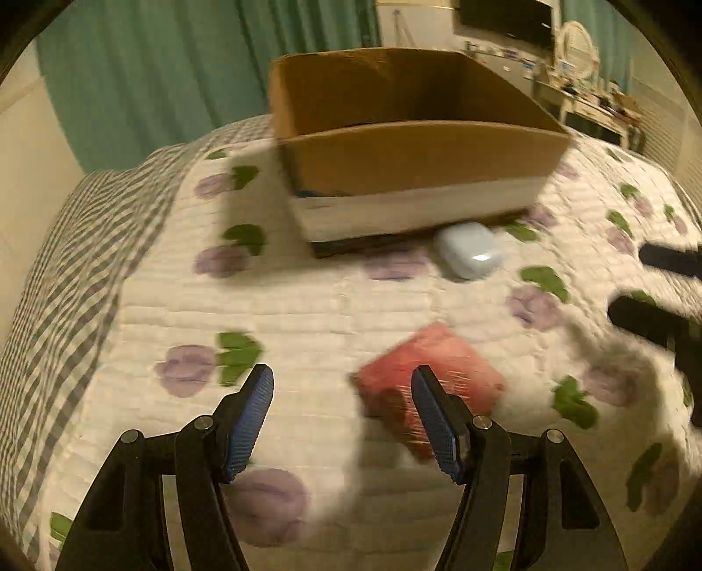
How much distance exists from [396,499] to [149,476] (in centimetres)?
10.3

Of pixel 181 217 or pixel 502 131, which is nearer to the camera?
pixel 502 131

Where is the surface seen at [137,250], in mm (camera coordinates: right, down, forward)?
(-200, -50, 207)

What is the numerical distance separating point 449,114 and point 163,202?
0.372m

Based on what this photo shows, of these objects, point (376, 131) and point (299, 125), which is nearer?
point (376, 131)

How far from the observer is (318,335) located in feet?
0.555

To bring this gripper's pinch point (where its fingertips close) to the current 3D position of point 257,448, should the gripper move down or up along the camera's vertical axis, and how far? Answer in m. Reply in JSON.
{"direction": "down", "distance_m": 0.041}

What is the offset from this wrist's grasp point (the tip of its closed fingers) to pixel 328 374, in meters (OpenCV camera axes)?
(-0.007, 0.008, 0.022)

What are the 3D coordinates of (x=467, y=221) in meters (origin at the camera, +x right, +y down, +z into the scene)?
(0.101, -0.064, 0.194)

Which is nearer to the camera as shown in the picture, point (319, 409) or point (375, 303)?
point (319, 409)

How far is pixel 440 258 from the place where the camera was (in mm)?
198

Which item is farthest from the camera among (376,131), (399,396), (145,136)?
(145,136)

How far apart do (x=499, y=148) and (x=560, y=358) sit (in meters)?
0.143

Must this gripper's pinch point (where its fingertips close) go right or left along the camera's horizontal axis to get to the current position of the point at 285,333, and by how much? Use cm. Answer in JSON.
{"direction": "left", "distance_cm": 3.6}

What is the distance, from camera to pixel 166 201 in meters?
0.252

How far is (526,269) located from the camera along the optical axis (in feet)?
0.593

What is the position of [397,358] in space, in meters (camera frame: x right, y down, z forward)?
(0.032, 0.034, 0.152)

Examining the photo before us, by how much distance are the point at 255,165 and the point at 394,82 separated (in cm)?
18.7

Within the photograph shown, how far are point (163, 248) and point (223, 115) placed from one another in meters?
1.464

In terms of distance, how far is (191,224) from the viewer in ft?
0.752

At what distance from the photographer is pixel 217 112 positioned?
3.590 feet

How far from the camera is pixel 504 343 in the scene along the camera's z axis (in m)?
0.152

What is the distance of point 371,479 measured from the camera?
0.108 metres

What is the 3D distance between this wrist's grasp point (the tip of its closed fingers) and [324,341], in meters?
0.039

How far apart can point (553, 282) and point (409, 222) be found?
132mm

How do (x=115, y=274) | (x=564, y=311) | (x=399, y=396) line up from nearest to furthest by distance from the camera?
(x=399, y=396) → (x=564, y=311) → (x=115, y=274)

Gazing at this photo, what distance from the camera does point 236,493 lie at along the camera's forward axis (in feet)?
0.334
